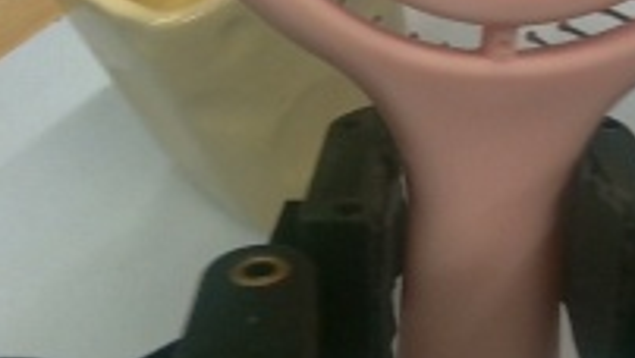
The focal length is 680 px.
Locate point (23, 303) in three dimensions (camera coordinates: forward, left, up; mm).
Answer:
(267, 106, -45)

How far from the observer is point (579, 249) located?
8.2 centimetres

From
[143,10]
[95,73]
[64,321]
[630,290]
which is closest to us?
[630,290]

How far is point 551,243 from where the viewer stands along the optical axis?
0.09 meters

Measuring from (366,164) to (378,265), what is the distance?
0.57 inches

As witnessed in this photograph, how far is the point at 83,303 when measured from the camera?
0.855ft

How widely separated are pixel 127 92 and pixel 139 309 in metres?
0.08

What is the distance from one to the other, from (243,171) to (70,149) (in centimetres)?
12.3

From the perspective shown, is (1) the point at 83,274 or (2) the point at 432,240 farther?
(1) the point at 83,274

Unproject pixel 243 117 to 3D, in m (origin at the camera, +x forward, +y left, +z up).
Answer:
(0.191, 0.020, 0.017)

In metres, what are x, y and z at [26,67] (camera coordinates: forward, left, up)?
(0.342, 0.137, 0.054)

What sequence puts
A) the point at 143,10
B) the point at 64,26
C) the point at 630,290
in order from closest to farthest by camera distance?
the point at 630,290 < the point at 143,10 < the point at 64,26

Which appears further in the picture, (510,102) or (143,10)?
(143,10)

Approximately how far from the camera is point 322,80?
7.93 inches

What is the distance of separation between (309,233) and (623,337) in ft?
0.12

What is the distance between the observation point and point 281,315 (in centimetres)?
6.7

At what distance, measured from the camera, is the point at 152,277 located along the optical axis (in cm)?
26.0

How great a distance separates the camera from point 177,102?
191 millimetres

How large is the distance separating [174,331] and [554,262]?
0.18 m

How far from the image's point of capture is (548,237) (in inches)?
3.34

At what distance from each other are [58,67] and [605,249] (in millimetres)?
310

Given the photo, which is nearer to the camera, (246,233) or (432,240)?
(432,240)

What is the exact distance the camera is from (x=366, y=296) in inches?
3.03
